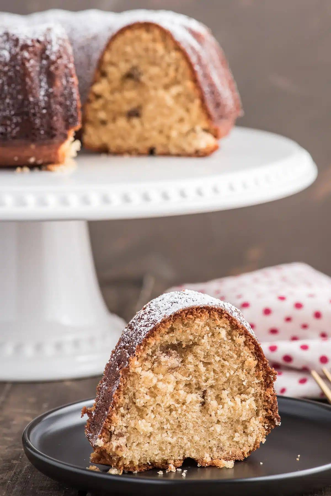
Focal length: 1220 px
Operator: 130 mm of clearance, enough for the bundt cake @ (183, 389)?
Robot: Yes
